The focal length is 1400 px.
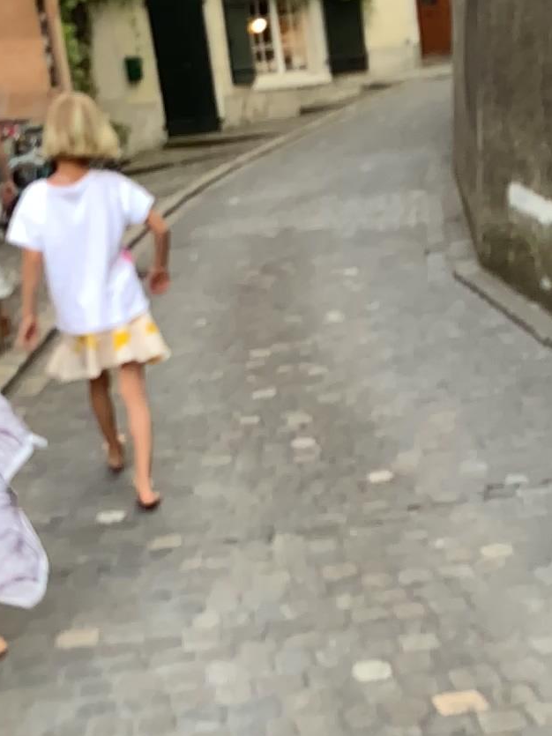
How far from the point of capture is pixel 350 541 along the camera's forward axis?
391cm

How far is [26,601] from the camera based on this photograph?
312 centimetres

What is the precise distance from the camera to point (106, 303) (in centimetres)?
431

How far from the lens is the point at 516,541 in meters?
3.79

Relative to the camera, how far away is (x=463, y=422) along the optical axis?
4.88m

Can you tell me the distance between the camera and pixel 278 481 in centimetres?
446
